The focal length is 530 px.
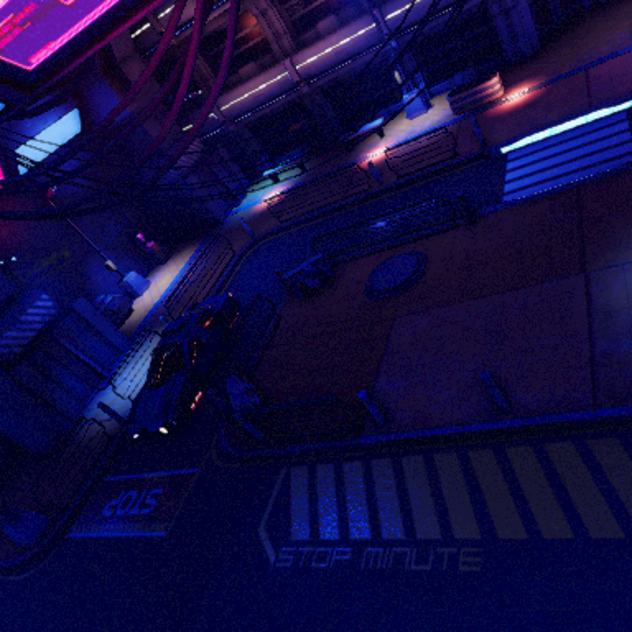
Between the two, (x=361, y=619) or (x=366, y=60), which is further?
(x=366, y=60)

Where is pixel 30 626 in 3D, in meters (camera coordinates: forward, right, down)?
(13.68, -6.84, 7.61)

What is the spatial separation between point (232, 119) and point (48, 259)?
38.4 ft

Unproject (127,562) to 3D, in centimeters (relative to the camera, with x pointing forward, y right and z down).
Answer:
(1335, -447, 601)

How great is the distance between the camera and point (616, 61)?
1785cm

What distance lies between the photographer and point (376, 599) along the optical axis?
881 centimetres

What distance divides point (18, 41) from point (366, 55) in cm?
2047

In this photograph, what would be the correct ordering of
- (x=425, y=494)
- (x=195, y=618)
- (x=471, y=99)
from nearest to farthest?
(x=425, y=494), (x=195, y=618), (x=471, y=99)

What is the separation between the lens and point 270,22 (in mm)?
25814

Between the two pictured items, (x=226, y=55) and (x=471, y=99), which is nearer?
(x=226, y=55)

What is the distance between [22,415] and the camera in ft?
63.0

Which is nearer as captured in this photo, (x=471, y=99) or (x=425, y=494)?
(x=425, y=494)

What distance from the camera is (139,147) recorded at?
28.5 meters

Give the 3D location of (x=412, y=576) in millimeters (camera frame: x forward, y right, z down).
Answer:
(8718, 1681, 4463)

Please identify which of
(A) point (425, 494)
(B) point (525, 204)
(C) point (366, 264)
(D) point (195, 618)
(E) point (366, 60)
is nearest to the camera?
(A) point (425, 494)

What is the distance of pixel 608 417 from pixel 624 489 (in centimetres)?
132

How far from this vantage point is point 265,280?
21.1 meters

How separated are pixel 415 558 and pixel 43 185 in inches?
365

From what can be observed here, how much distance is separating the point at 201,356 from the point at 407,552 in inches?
383

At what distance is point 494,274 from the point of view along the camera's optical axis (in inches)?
514

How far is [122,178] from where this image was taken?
29.4ft

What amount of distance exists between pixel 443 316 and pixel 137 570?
31.2ft

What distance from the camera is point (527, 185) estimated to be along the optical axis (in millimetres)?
15590
